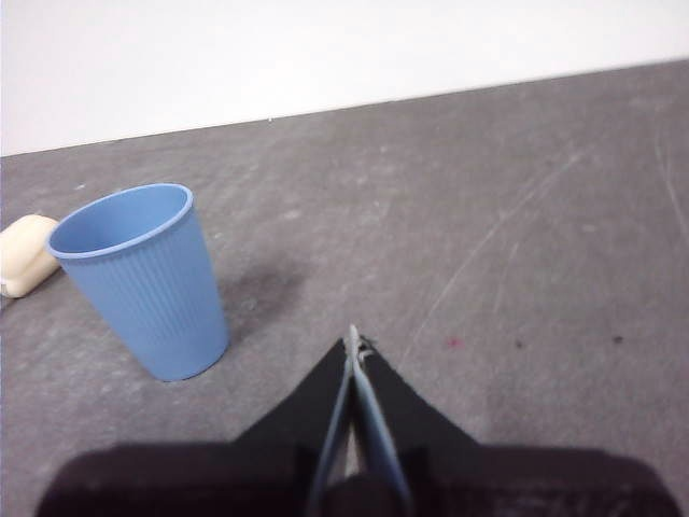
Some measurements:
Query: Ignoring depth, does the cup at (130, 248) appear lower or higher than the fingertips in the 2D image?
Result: higher
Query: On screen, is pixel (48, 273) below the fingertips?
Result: no
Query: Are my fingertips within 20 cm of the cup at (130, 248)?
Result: yes
